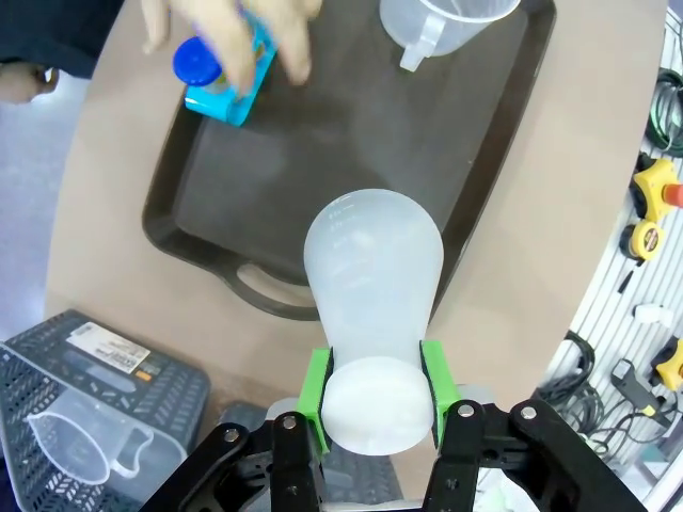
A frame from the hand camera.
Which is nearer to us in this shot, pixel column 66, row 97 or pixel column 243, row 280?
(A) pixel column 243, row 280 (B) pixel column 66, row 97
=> A
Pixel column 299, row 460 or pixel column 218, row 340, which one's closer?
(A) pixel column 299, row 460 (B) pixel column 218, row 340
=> A
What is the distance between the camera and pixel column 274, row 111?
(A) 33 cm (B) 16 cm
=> A
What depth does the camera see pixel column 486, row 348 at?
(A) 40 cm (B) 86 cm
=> A
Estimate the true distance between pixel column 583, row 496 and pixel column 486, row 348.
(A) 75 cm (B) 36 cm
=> B
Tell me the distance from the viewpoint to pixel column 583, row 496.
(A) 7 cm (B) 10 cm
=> A
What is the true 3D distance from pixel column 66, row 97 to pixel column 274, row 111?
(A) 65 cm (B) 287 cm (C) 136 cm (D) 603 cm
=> C
